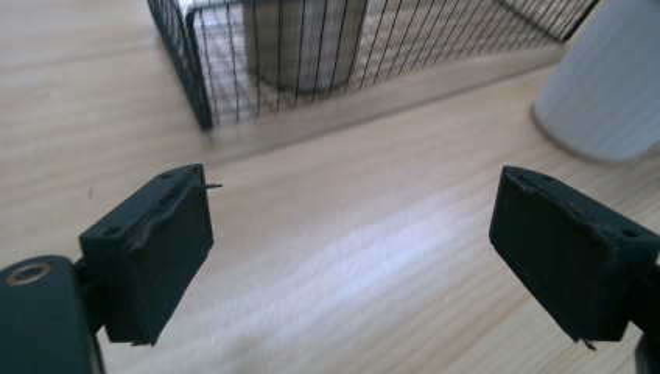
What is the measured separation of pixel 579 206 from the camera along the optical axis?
0.072m

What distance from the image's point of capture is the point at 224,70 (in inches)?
9.76

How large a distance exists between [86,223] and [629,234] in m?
0.207

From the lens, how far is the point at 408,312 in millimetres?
163

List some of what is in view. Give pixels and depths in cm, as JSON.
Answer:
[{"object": "mug", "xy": [604, 86], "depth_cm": 20.9}]

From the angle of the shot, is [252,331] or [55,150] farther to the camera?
[55,150]

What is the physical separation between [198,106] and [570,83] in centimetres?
24.7

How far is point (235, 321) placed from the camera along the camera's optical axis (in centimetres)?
15.1

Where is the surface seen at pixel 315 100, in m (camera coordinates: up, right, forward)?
(0.062, -0.009, 0.243)

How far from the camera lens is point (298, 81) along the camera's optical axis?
0.762ft

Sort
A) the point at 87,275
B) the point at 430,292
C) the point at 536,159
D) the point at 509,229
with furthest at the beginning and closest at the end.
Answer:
the point at 536,159
the point at 430,292
the point at 509,229
the point at 87,275

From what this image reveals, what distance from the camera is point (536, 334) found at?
16.5 cm

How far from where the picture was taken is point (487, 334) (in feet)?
0.530

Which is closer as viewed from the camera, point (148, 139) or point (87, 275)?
point (87, 275)

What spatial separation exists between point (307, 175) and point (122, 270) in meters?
0.146

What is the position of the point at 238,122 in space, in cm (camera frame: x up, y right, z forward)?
(4.2, -5.9, 22.1)

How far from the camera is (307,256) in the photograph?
0.568 feet

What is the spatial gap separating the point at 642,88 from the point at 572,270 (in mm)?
199
